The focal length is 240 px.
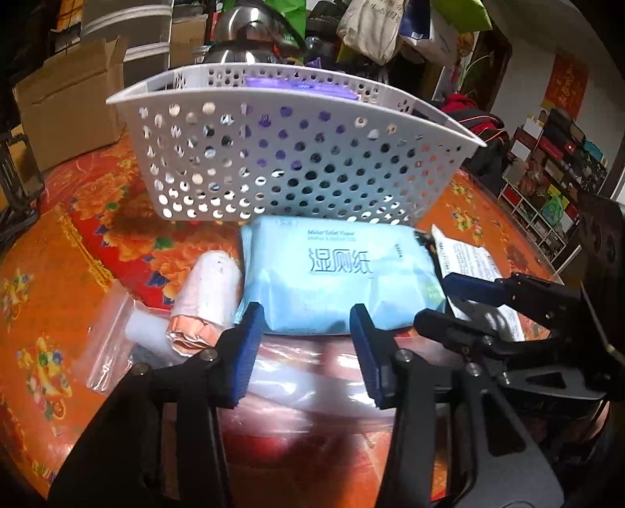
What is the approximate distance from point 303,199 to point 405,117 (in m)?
0.095

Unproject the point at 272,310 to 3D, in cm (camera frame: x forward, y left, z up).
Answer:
(13.0, 1.9, -3.5)

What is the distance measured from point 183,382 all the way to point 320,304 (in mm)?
89

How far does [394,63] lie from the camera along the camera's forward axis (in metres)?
0.713

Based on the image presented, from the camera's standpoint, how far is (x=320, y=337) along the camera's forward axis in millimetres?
142

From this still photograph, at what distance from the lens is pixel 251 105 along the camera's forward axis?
0.115 meters

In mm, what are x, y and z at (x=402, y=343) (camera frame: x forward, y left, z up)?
(156, -71, -70)

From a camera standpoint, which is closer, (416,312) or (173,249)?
(416,312)

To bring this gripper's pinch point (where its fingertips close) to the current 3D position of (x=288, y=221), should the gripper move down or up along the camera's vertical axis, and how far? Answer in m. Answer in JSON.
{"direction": "up", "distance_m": 0.054}

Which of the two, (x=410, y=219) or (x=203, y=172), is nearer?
(x=203, y=172)

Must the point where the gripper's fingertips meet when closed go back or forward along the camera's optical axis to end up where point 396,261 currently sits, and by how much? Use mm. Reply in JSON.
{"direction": "forward", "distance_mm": 29}

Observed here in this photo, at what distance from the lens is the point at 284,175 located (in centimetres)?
15.8

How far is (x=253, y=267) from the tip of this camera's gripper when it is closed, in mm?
43

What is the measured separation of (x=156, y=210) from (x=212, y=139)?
9.0 centimetres

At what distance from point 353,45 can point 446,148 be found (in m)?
0.800

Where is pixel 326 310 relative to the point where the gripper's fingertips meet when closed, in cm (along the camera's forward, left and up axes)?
(0.4, -1.2, -0.1)

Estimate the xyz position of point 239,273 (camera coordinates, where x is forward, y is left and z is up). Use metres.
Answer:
(0.156, 0.044, -0.017)

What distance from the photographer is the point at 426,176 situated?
0.559ft

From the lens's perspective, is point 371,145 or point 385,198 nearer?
point 371,145

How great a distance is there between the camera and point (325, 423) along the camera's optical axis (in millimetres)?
110

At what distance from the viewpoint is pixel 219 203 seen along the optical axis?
0.575ft

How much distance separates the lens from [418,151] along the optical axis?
150 mm

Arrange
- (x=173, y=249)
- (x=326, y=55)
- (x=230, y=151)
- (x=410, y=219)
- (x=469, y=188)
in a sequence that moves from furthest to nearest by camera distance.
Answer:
1. (x=326, y=55)
2. (x=469, y=188)
3. (x=410, y=219)
4. (x=173, y=249)
5. (x=230, y=151)

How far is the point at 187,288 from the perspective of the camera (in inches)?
4.85

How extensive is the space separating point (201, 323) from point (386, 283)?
4.47 inches

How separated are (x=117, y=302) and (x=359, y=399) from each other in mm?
163

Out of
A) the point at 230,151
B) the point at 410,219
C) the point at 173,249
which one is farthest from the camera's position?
the point at 410,219
